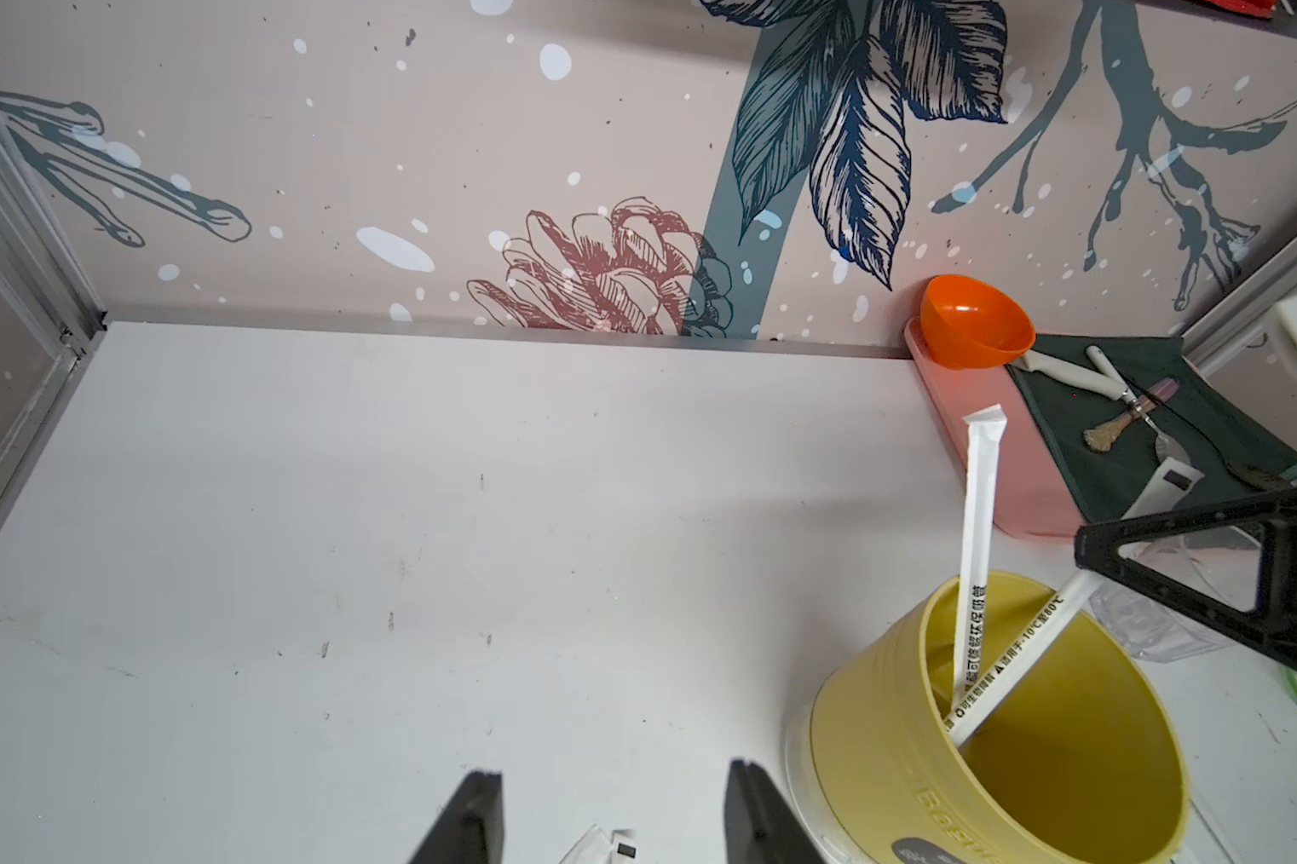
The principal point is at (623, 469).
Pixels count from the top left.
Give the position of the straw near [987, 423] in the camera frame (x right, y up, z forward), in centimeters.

(15.1, 1.5, 23.3)

